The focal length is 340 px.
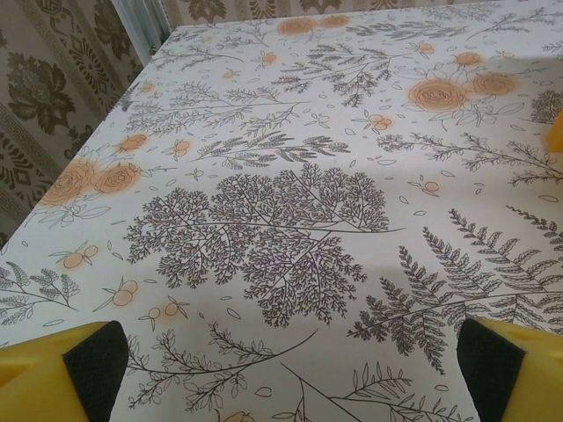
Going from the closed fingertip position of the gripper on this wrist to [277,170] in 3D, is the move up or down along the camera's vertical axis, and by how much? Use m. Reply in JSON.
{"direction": "up", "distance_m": 0.061}

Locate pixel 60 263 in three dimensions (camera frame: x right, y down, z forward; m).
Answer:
(-0.135, 0.031, 0.204)

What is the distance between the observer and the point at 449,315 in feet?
0.499

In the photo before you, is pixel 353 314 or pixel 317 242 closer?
pixel 353 314

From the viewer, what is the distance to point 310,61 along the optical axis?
30.7 centimetres

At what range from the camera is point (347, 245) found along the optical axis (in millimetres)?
182

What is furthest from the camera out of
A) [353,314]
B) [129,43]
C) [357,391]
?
[129,43]

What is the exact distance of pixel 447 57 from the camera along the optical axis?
280 millimetres

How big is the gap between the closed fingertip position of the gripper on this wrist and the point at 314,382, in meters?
0.063

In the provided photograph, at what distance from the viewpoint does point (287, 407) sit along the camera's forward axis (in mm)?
139

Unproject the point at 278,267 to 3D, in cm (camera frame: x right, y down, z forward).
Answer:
(-0.3, 2.9, 18.0)

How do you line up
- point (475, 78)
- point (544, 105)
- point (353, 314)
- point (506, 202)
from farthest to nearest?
1. point (475, 78)
2. point (544, 105)
3. point (506, 202)
4. point (353, 314)

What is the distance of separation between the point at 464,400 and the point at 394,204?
10.0 cm

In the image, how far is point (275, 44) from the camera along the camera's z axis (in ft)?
1.109

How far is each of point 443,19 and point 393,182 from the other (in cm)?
21.9

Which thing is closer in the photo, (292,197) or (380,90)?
(292,197)

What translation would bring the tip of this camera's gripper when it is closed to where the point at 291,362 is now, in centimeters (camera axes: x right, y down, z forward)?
(0.1, 3.2, 5.6)

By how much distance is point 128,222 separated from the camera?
0.708 ft

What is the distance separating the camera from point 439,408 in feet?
0.429

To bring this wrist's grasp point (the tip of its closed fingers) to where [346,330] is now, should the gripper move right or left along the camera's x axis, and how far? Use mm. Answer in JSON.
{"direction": "right", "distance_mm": 26}

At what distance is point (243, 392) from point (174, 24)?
1.412 ft

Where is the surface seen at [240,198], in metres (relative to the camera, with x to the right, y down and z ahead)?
(-0.027, -0.008, 0.215)

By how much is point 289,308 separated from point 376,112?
15.9 centimetres

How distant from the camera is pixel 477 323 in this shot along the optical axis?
0.084 m

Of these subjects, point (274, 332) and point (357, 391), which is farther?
point (274, 332)

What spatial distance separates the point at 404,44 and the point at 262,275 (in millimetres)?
251

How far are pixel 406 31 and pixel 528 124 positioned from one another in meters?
0.156
